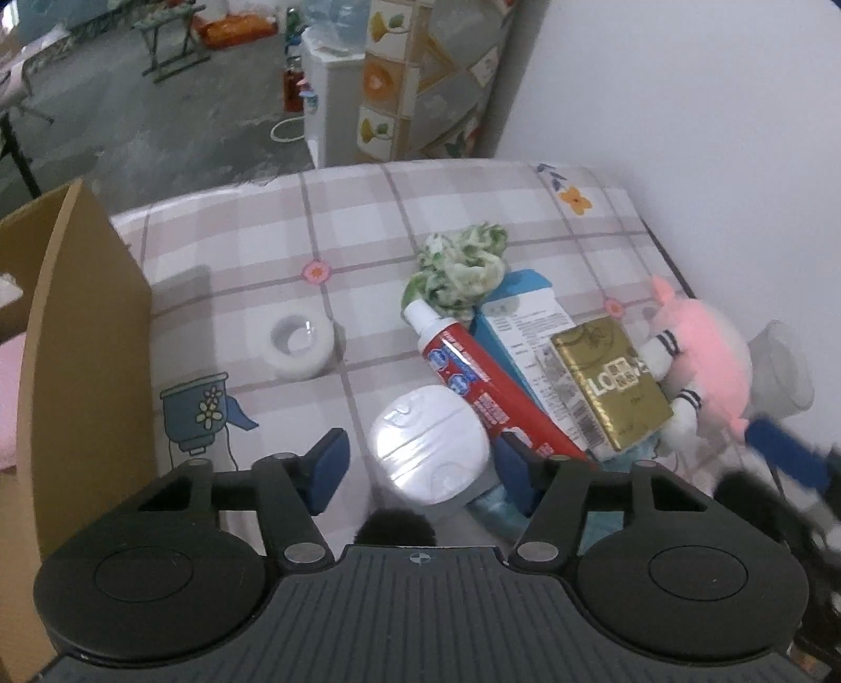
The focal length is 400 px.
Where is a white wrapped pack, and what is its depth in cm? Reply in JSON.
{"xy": [429, 444], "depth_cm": 15.6}
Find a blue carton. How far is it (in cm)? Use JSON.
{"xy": [521, 325], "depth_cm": 23.5}
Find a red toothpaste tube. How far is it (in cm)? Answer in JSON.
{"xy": [473, 378], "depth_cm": 19.8}
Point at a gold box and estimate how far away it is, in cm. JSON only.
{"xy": [613, 385], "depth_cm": 19.2}
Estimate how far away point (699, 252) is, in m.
0.32
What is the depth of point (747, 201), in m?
0.25
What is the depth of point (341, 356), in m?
0.24
